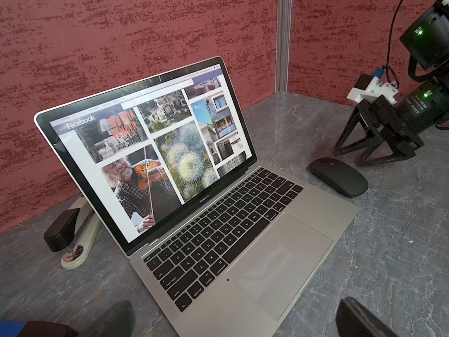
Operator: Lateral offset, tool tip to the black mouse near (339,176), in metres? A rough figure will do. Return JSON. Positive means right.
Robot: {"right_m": 0.19}
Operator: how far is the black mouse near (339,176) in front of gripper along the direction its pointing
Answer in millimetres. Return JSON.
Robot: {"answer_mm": 300}
